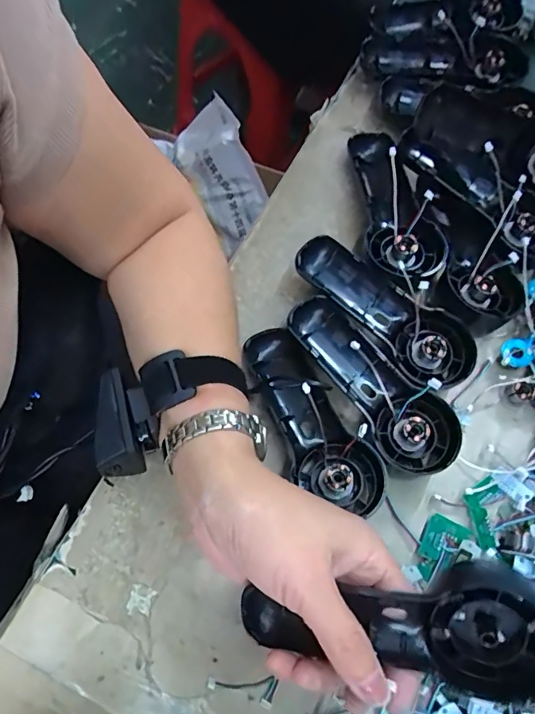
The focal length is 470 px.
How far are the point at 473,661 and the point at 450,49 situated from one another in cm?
49.8

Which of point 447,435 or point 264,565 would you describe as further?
point 447,435

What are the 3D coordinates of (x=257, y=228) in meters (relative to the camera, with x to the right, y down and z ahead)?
(-0.010, -0.103, 0.410)

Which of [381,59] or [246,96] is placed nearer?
[381,59]

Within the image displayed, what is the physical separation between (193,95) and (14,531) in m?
1.150

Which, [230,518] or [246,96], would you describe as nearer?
[230,518]

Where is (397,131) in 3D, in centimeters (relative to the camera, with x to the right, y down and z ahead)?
(10.9, -18.4, 42.9)

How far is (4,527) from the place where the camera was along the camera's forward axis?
1.346ft

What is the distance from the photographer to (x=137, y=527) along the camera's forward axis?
11.84 inches

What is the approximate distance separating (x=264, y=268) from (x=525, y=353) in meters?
0.211

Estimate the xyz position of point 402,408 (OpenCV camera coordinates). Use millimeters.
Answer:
(96, 39, 336)

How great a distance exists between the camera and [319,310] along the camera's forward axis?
36.1cm

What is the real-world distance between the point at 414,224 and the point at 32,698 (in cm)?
42.8

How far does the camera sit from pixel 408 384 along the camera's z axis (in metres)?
0.337

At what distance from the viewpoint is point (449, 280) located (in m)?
0.368

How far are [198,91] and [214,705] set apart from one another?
50.12 inches

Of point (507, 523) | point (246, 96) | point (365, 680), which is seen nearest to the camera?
point (365, 680)

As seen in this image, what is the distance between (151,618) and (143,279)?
0.723ft

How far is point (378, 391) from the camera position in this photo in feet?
1.126

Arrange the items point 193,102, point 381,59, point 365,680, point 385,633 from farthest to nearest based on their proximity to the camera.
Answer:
point 193,102 > point 381,59 > point 385,633 > point 365,680

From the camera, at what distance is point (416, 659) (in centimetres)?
22.2

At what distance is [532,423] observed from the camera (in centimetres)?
36.4

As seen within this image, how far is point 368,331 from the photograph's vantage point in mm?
353
